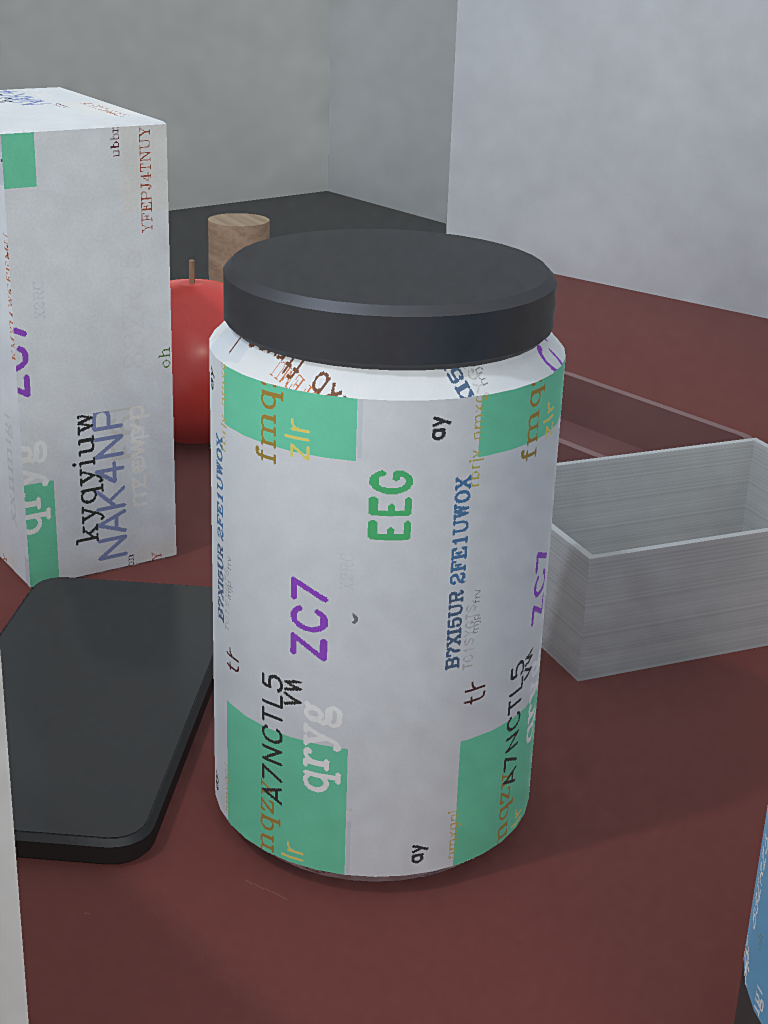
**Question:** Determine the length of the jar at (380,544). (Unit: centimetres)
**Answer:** 16.8

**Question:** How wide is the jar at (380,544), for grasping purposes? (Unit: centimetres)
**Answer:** 8.4

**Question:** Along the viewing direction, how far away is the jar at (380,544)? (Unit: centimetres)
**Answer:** 34.3

